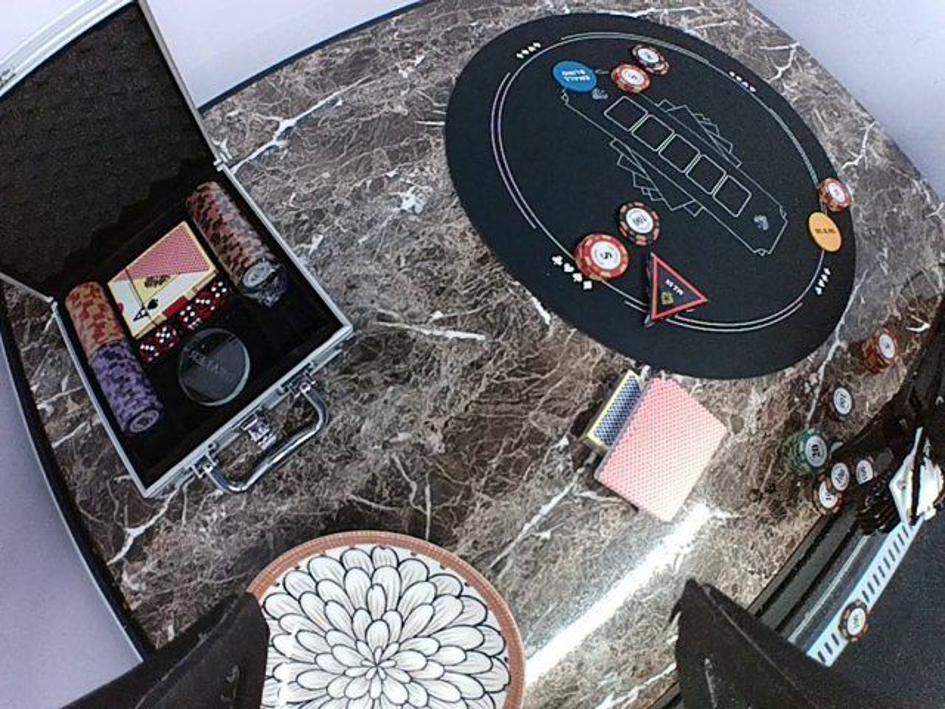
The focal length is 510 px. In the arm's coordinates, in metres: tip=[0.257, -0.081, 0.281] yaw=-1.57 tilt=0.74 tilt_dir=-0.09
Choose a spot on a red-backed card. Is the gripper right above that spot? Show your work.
Red-backed card: pixel (660, 454)
Spot straight below the gripper: (439, 551)
Offset right in the image ≈ 0.158 m
Offset up in the image ≈ 0.061 m
Image right, in the arm's axes = (cos(yaw), sin(yaw)) = (cos(-1.57), sin(-1.57)) = (0.001, -1.000)
Image up, in the arm's axes = (-sin(yaw), cos(yaw)) = (1.000, 0.001)
Move = offset right · image right + offset up · image up = 0.158 · (0.001, -1.000) + 0.061 · (1.000, 0.001) = (0.061, -0.158) m
New position = tip + move = (0.257, -0.081) + (0.061, -0.158) = (0.318, -0.239) m
Distance to move = √(0.061² + (-0.158)²) = 0.169 m
Lined up (within 0.02 m)? 0.169 ≥ 0.02, so no
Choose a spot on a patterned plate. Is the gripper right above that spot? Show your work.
Patterned plate: pixel (381, 621)
Spot straight below the gripper: (439, 551)
Offset right in the image ≈ -0.041 m
Offset up in the image ≈ -0.053 m
Image right, in the arm's axes = (cos(yaw), sin(yaw)) = (cos(-1.57), sin(-1.57)) = (0.001, -1.000)
Image up, in the arm's axes = (-sin(yaw), cos(yaw)) = (1.000, 0.001)
Move = offset right · image right + offset up · image up = -0.041 · (0.001, -1.000) + (-0.053) · (1.000, 0.001) = (-0.053, 0.041) m
New position = tip + move = (0.257, -0.081) + (-0.053, 0.041) = (0.204, -0.040) m
Distance to move = √((-0.053)² + 0.041²) = 0.067 m
Lined up (within 0.02 m)? 0.067 ≥ 0.02, so no
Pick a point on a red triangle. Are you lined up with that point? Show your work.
Red triangle: pixel (660, 269)
Spot straight below the gripper: (439, 551)
Offset right in the image ≈ 0.190 m
Offset up in the image ≈ 0.221 m
Image right, in the arm's axes = (cos(yaw), sin(yaw)) = (cos(-1.57), sin(-1.57)) = (0.001, -1.000)
Image up, in the arm's axes = (-sin(yaw), cos(yaw)) = (1.000, 0.001)
Move = offset right · image right + offset up · image up = 0.190 · (0.001, -1.000) + 0.221 · (1.000, 0.001) = (0.221, -0.190) m
New position = tip + move = (0.257, -0.081) + (0.221, -0.190) = (0.478, -0.271) m
Distance to move = √(0.221² + (-0.190)²) = 0.291 m
Lined up (within 0.02 m)? 0.291 ≥ 0.02, so no
